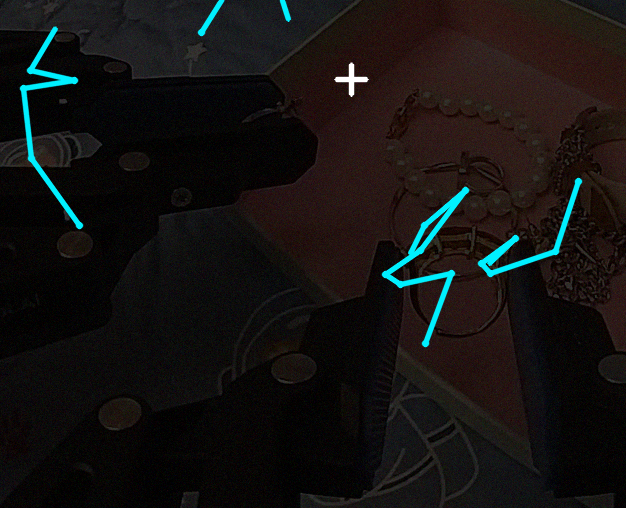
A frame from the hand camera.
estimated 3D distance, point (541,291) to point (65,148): 28 cm
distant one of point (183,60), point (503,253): point (183,60)
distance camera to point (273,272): 23 cm
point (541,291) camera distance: 10 cm
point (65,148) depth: 30 cm
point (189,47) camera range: 31 cm
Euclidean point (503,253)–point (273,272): 9 cm
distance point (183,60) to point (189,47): 1 cm
